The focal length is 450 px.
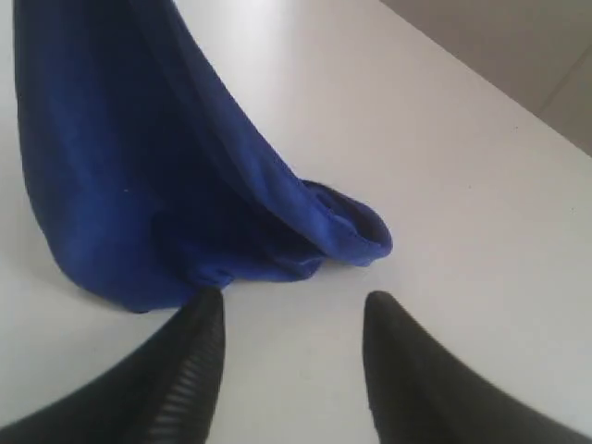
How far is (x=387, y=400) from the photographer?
0.096m

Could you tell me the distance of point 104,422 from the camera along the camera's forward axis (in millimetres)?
61

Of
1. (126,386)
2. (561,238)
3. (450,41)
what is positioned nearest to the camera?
(126,386)

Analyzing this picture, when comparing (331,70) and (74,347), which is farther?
(331,70)

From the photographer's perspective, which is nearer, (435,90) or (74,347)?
(74,347)

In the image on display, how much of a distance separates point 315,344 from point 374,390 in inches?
10.96

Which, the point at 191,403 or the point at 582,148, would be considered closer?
the point at 191,403

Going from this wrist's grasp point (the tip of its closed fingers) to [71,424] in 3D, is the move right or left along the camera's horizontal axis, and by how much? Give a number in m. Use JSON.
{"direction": "left", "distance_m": 0.029}

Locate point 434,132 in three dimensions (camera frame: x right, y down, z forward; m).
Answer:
(0.160, -0.079, 0.527)

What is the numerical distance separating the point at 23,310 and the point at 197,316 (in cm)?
33.9

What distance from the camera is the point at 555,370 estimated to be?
0.381 m

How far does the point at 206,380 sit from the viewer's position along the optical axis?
99 millimetres

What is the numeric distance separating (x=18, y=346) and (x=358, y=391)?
0.263 m

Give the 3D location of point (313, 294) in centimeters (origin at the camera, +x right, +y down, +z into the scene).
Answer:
(1.6, 8.2, 40.0)

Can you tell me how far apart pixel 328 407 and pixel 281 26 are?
1.547ft

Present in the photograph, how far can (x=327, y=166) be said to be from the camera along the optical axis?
0.482 meters

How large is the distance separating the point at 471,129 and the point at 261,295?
322mm

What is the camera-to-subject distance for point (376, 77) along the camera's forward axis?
0.571m

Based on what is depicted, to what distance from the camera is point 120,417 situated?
0.205ft

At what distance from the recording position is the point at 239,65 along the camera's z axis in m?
0.558

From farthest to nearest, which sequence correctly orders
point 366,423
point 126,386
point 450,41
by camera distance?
point 450,41 > point 366,423 > point 126,386

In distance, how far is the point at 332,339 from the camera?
14.93 inches

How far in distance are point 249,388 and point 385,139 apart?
30.0 cm

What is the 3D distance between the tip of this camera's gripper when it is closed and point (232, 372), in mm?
263

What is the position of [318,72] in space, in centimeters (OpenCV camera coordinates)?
(2.9, -15.9, 56.5)

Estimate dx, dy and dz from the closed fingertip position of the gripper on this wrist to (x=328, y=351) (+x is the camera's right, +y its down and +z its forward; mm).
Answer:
(28, 91, 254)

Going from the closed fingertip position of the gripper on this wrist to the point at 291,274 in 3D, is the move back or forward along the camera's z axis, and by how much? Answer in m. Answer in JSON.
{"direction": "forward", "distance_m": 0.265}
